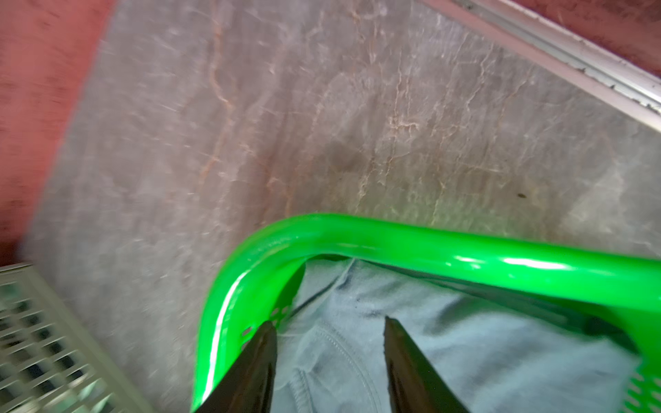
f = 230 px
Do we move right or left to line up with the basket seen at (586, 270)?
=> Right, judging by the image.
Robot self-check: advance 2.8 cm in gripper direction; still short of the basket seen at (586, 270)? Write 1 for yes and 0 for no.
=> 0
